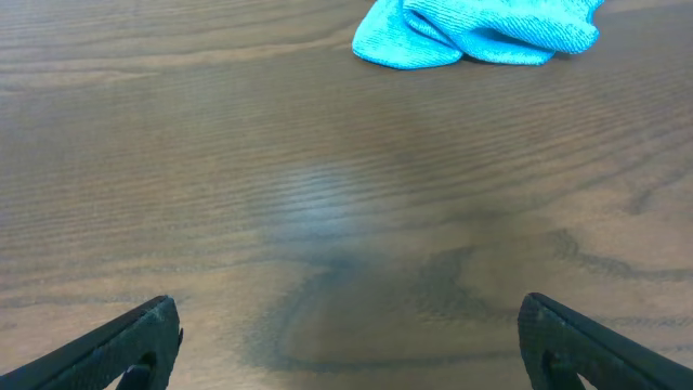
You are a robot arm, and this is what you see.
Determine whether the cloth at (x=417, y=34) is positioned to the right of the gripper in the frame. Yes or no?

Yes.

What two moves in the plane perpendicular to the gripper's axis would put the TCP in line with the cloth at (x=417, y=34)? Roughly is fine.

Right 0.05m, up 0.07m.

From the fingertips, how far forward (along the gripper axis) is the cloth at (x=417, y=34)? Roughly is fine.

Approximately 0.21m.

